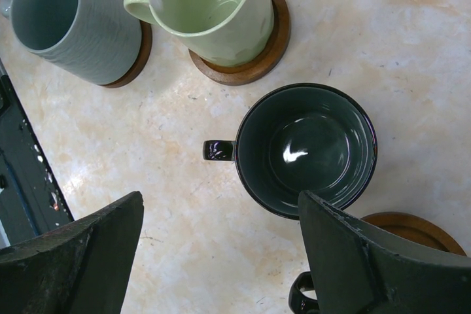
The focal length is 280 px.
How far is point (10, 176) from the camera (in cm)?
40.8
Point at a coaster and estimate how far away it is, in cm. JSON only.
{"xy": [407, 226], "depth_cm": 23.9}
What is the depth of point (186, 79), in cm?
31.9
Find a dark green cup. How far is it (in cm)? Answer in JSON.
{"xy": [303, 148], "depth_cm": 26.3}
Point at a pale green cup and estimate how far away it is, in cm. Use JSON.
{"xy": [222, 27], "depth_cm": 20.1}
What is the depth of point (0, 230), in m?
0.415
